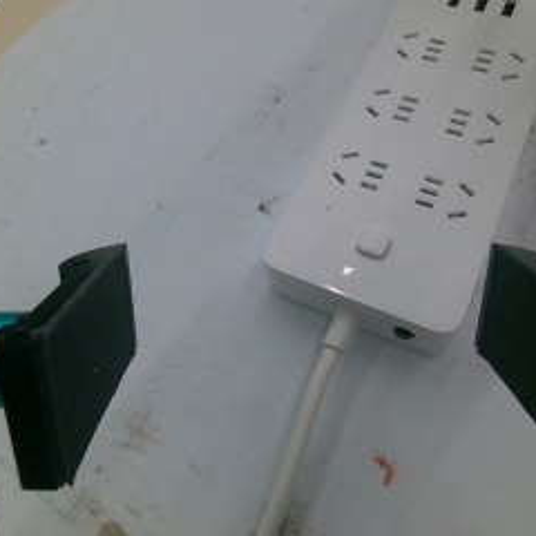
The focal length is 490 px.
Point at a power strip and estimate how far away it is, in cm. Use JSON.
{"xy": [380, 240], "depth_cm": 20.1}
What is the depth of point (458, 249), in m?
0.197
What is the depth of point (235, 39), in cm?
31.8
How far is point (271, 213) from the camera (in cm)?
25.3
